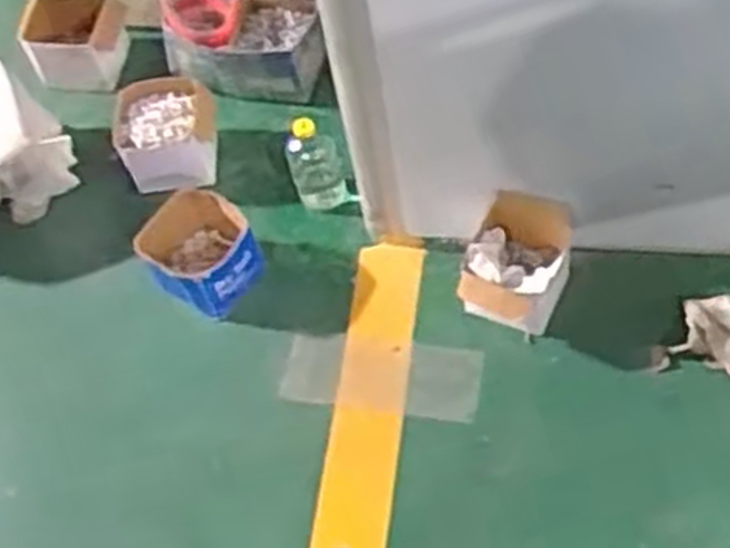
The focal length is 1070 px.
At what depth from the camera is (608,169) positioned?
4.909 ft

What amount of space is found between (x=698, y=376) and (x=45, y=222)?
1074mm

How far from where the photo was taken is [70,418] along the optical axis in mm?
1622

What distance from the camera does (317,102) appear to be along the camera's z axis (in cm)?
186.7

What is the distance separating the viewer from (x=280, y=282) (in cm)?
169.6

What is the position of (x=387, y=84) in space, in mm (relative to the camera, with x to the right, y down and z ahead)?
(32, -248, 1424)

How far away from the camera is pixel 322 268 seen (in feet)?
5.58

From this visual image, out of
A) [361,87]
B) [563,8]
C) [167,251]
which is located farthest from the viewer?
[167,251]

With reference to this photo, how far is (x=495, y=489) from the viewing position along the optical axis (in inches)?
60.91

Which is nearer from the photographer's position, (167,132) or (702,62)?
(702,62)

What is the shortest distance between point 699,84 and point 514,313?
40.7 cm

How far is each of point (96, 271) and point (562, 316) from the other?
74.6cm

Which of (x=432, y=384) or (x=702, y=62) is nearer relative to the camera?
(x=702, y=62)

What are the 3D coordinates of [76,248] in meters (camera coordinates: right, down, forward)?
(-0.461, -0.039, 1.794)

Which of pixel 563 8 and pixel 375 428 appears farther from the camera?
pixel 375 428

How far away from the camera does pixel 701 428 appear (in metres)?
1.50

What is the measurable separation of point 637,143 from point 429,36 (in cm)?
33.6

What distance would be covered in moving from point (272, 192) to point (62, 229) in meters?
0.34

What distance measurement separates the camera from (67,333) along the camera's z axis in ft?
5.58

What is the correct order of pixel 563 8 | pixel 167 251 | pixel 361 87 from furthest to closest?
pixel 167 251, pixel 361 87, pixel 563 8

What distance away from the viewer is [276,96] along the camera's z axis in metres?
1.88

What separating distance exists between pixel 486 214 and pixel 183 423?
543 millimetres

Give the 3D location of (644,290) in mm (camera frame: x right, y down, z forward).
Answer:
(422, 24, 1579)
